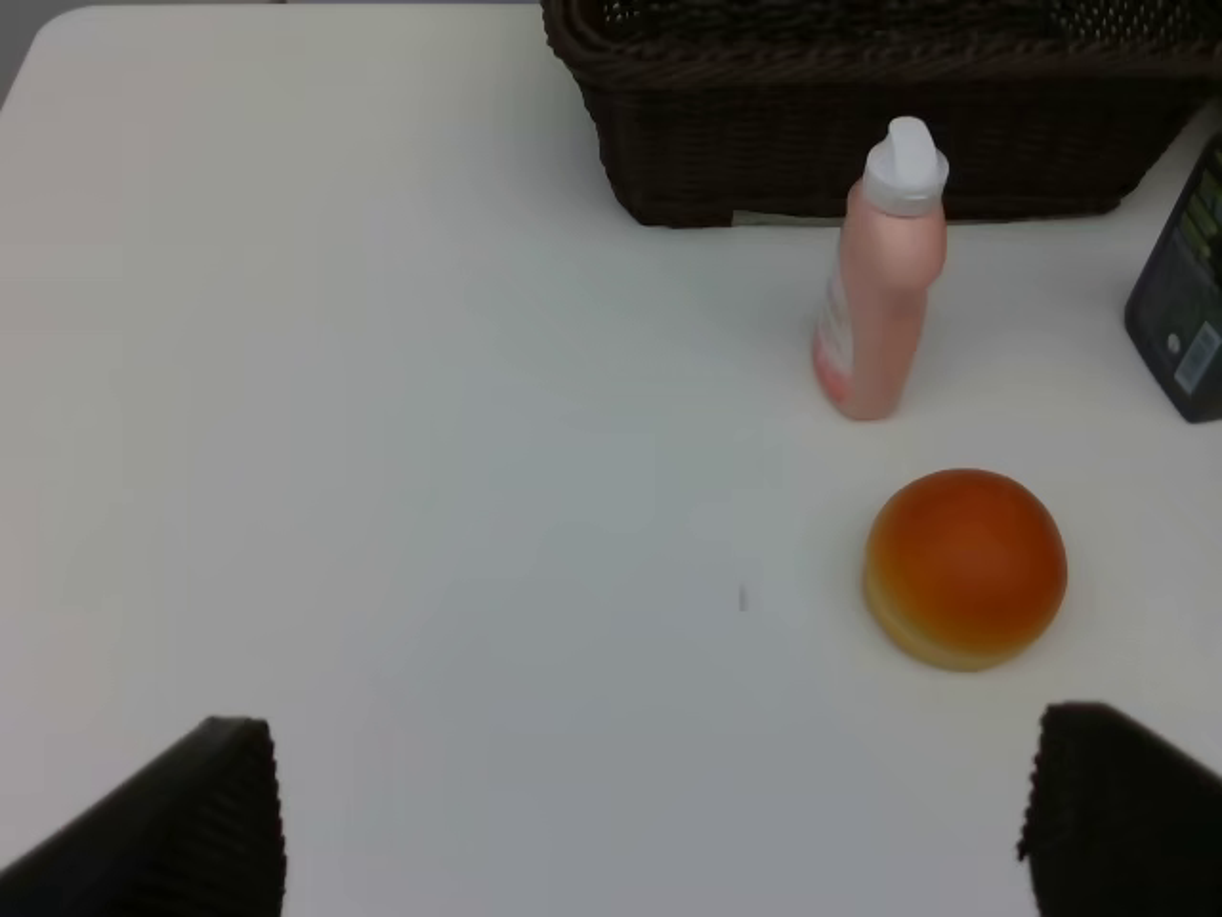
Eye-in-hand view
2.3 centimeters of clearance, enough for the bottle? No.
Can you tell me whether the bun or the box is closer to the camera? The bun.
